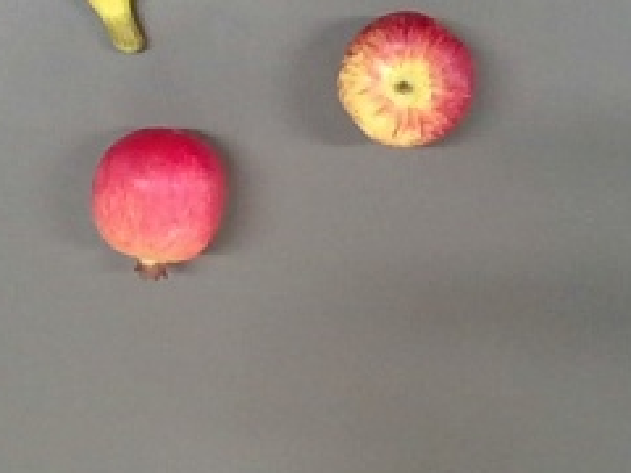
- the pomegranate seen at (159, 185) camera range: 0.563 meters
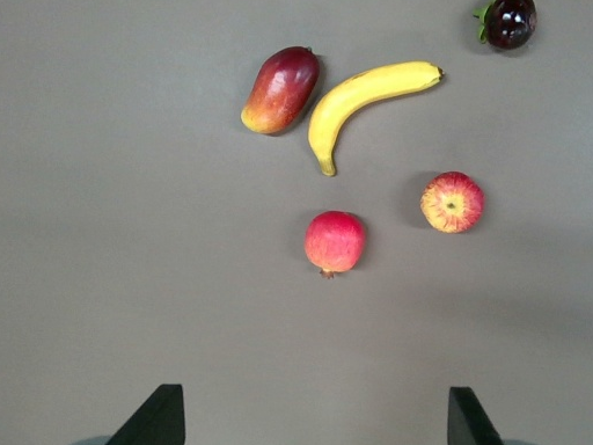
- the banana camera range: 0.535 meters
